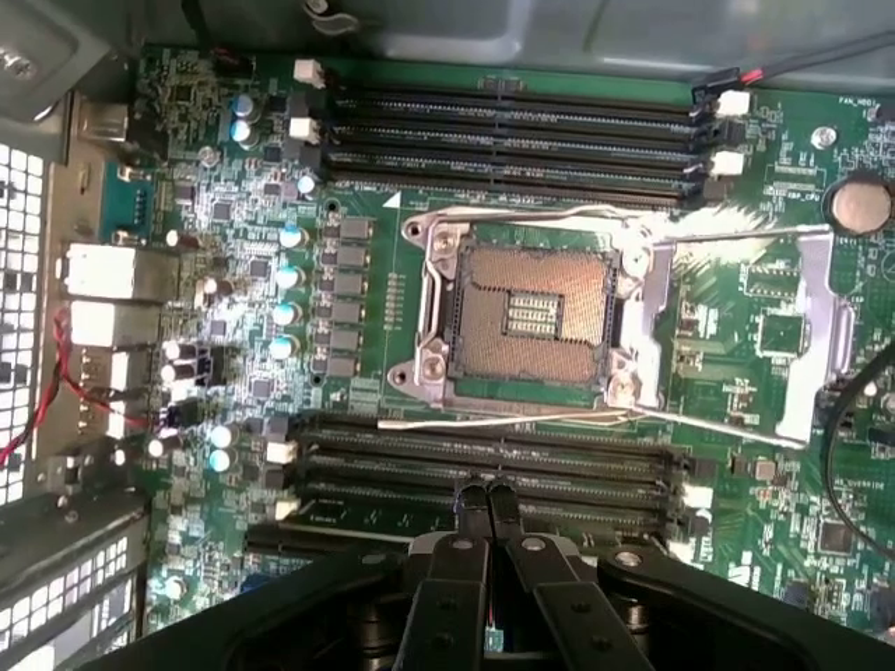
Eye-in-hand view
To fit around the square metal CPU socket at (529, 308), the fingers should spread 6.0 cm.
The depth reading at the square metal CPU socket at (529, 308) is 20.6 cm.
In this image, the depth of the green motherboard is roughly 20.2 cm.
